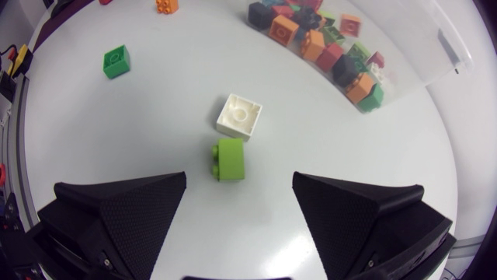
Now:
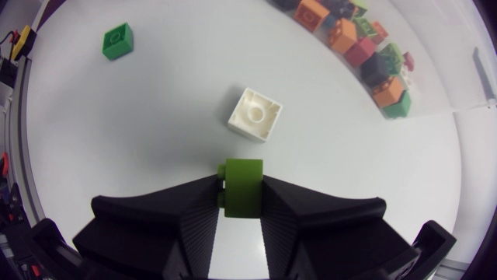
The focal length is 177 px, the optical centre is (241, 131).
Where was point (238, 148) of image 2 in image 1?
hidden
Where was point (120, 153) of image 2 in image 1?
[120, 158]
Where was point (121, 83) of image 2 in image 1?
[120, 97]
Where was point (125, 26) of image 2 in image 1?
[123, 47]
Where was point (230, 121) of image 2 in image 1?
[218, 122]
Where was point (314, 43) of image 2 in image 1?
[288, 56]
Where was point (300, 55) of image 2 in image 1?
[276, 66]
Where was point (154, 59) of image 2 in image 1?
[149, 76]
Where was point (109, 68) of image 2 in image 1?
[110, 85]
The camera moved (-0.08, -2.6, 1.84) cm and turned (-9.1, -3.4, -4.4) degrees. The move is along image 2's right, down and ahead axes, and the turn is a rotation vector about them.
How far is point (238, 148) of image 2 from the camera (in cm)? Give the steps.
Match in image 1: hidden, so can't triangulate
Depth ≈ 14.7 cm
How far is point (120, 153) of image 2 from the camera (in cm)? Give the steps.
Match in image 1: (120, 158)
Lens distortion: too large to triangulate
Depth ≈ 13.6 cm
